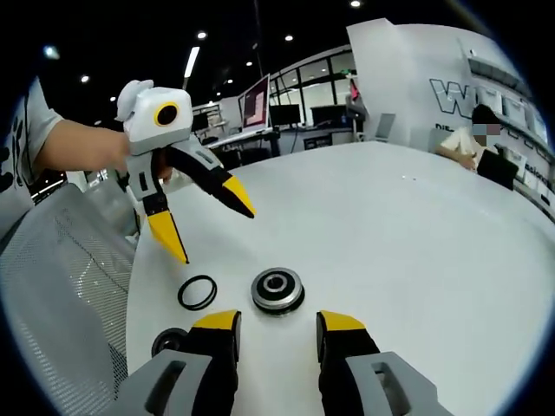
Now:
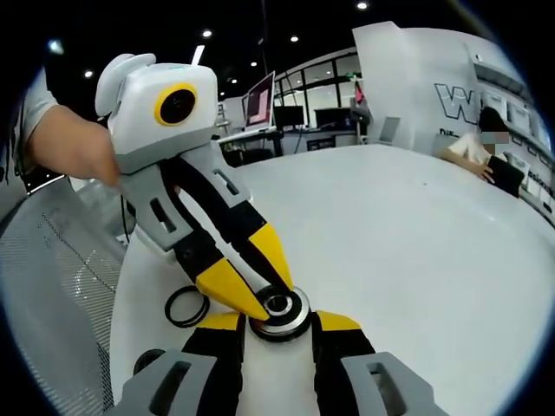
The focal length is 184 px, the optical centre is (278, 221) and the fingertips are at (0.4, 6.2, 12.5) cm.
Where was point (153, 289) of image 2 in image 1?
[165, 277]
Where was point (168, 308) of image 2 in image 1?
[181, 295]
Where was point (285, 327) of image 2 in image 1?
[281, 301]
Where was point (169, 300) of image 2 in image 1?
[181, 288]
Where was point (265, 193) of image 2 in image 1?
[264, 192]
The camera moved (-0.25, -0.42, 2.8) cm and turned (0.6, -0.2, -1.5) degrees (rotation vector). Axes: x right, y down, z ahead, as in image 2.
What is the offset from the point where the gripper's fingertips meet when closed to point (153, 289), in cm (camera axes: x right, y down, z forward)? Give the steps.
Match in image 1: (165, 277)
Lens distortion: too large to triangulate
Estimated depth ≈ 15.4 cm
Right of the camera ≈ -13.5 cm
Down from the camera ≈ 7.3 cm
From the fingertips = (right, down, depth) - fingertips = (-13.5, 7.3, 15.4) - (0.4, 6.2, 12.5) = (-13.9, 1.1, 2.9) cm
Between the fingers? no
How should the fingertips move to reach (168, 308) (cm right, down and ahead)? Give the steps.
Match in image 1: (181, 295)
Lens distortion: too large to triangulate
Estimated depth ≈ 13.1 cm
Right of the camera ≈ -10.0 cm
Down from the camera ≈ 7.9 cm
From the fingertips = (right, down, depth) - fingertips = (-10.0, 7.9, 13.1) - (0.4, 6.2, 12.5) = (-10.4, 1.7, 0.6) cm
Between the fingers? no
